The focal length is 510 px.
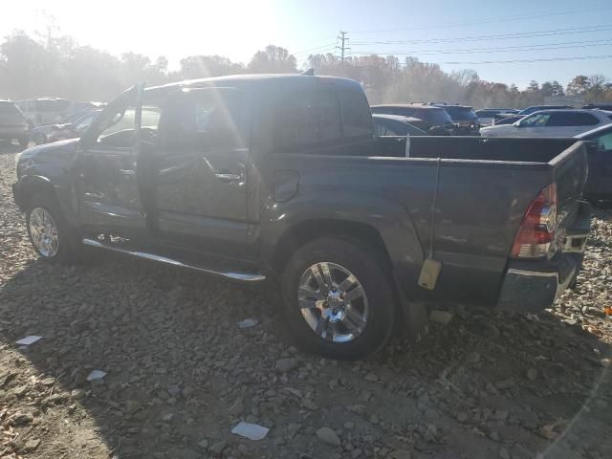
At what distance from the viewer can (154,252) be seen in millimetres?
4680

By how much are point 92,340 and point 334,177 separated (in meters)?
2.32

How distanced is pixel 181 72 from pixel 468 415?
244 ft

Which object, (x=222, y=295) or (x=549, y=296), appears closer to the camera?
(x=549, y=296)

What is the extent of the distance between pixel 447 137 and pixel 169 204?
2629 millimetres

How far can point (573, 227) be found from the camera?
11.4 ft

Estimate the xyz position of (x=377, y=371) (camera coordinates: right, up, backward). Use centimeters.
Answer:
(49, -97, -349)

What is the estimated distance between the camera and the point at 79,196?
525cm

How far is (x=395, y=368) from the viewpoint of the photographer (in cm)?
351

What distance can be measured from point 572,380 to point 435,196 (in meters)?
1.58

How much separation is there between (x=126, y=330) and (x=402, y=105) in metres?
10.4

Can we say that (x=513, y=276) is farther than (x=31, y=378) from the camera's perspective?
No

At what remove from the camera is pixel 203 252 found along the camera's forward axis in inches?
171

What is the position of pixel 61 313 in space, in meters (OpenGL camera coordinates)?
(-2.17, -0.74, -4.52)

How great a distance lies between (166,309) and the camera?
4543 mm

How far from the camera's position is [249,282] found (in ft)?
12.6

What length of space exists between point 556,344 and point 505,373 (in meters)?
0.62

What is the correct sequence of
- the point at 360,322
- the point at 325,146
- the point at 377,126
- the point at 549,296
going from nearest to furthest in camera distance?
the point at 549,296, the point at 360,322, the point at 325,146, the point at 377,126

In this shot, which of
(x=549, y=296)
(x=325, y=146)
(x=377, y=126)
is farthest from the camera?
(x=377, y=126)

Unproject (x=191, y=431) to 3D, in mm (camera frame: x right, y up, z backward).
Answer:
(-656, -1160, -2920)

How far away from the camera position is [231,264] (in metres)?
4.15

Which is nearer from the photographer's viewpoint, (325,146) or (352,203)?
(352,203)

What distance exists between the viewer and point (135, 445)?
281 centimetres
